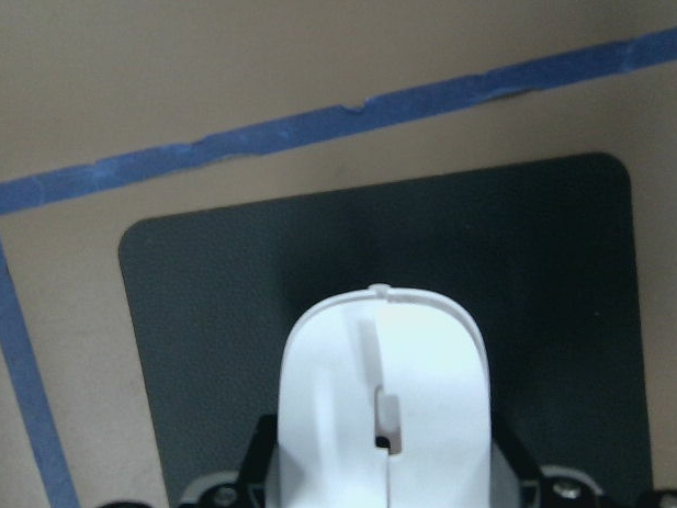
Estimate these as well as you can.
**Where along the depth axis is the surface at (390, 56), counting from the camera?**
16.1 centimeters

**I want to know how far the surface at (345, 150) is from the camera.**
16.3 centimeters

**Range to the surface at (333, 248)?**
16.6 centimeters

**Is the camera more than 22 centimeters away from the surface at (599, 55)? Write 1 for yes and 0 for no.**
0

